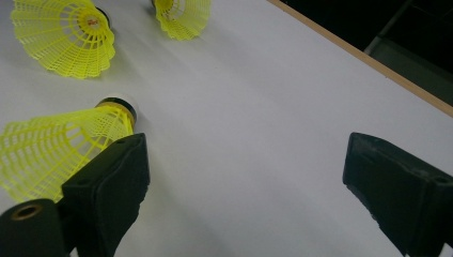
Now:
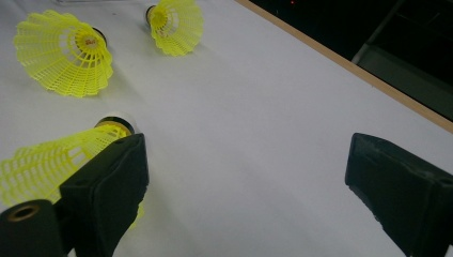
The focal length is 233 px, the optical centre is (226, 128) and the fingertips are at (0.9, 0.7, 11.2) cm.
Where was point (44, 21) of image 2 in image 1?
out of view
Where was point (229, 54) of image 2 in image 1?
[237, 39]
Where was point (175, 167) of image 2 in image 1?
[178, 153]
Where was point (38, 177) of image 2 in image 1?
[33, 157]
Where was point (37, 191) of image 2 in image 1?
[33, 172]
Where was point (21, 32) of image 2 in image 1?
[19, 7]
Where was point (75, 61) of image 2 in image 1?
[76, 42]
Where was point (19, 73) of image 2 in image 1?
[18, 51]
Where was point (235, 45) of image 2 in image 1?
[243, 31]
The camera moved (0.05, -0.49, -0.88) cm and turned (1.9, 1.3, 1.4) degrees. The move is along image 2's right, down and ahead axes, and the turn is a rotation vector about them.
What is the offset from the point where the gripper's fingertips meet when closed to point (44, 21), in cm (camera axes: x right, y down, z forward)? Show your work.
Match in image 1: out of view, so can't triangulate
Estimated depth ≈ 17.1 cm
Right of the camera ≈ -13.5 cm
Down from the camera ≈ -7.9 cm
From the fingertips = (right, down, depth) - fingertips = (-13.5, -7.9, 17.1) - (0.9, 0.7, 11.2) = (-14.4, -8.6, 5.9) cm
If I closed now, would that point be between the fingertips? no
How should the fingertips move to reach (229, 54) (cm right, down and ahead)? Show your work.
Match in image 1: (237, 39)
Lens distortion: small
Corrected for the turn = (237, 39) rotated by (-1.9, -1.3, -1.4) degrees = (230, 48)
Parallax in y = 48 - 54 = -6 px, too small to triangulate
Estimated depth ≈ 31.0 cm
Right of the camera = (x - centre x) · depth / focal length = (229 - 226) · 31.0 / 233 = 0.4 cm
Down from the camera = (y - centre y) · depth / focal length = (54 - 128) · 31.0 / 233 = -9.8 cm
From the fingertips = (right, down, depth) - fingertips = (0.4, -9.8, 31.0) - (0.9, 0.7, 11.2) = (-0.5, -10.5, 19.8) cm
If I closed now, would that point be between the fingertips? no
